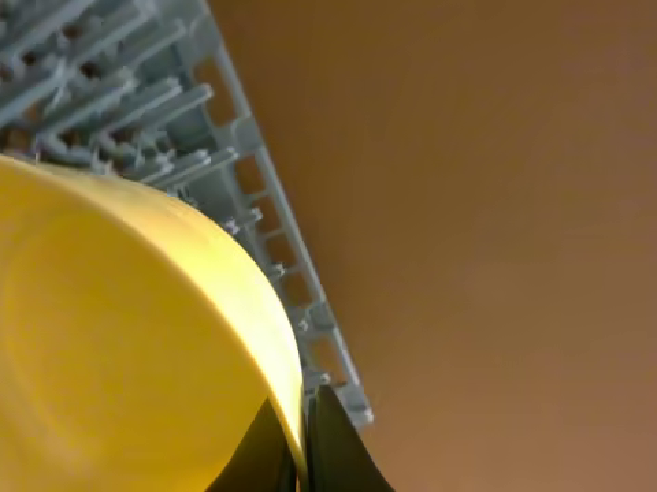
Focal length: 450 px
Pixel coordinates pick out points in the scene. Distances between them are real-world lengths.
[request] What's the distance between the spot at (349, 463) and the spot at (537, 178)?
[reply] 442mm
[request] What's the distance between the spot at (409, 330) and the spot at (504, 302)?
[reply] 97mm
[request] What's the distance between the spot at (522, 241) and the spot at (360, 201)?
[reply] 162mm
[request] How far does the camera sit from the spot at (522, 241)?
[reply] 449mm
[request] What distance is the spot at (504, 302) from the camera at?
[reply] 456mm
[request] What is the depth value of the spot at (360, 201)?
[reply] 463mm
